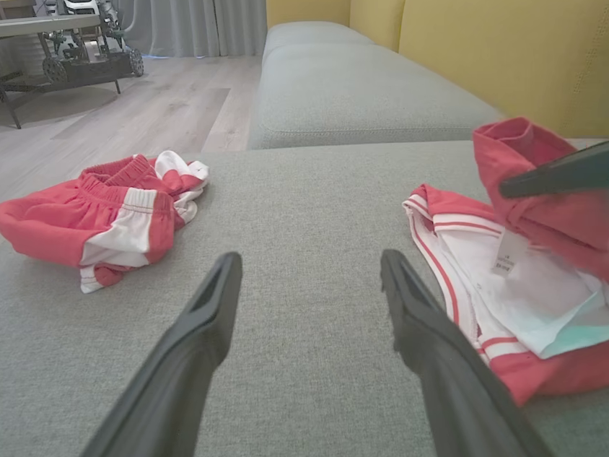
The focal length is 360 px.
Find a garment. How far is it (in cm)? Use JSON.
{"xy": [95, 225], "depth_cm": 25.9}
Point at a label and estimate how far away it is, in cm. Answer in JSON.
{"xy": [512, 243], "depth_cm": 23.6}
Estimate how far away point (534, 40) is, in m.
0.702
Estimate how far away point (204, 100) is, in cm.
208.4
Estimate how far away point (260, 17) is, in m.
3.334
